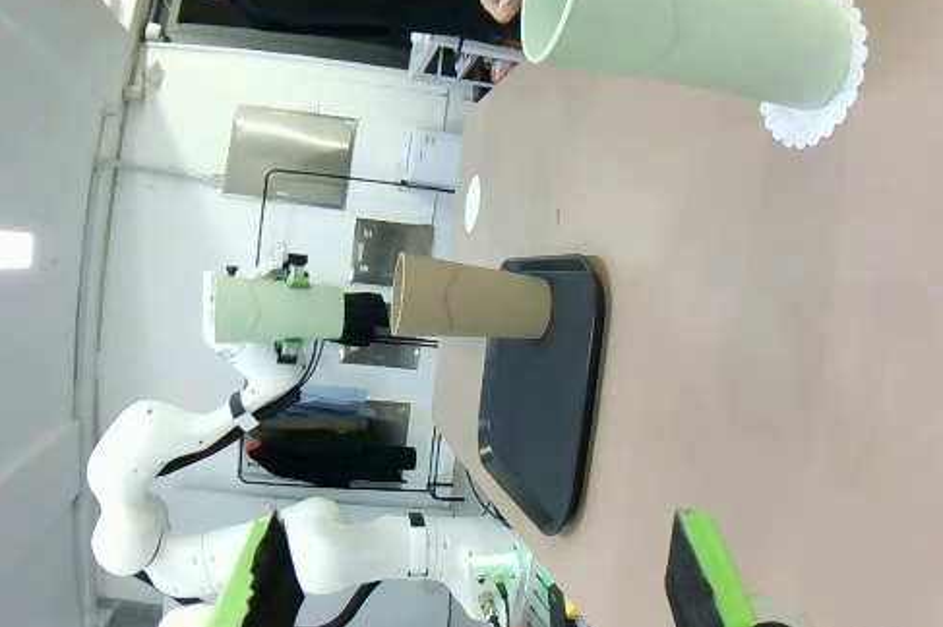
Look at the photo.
Input: Along its longest axis, how long is the tan cup at pixel (444, 298)?
Output: 16.1 cm.
Input: What gripper opening do I need for the tan cup at pixel (444, 298)?
Output: 7.0 cm.
Input: What's the range from the camera to the tan cup at pixel (444, 298)?
Output: 68.9 cm.
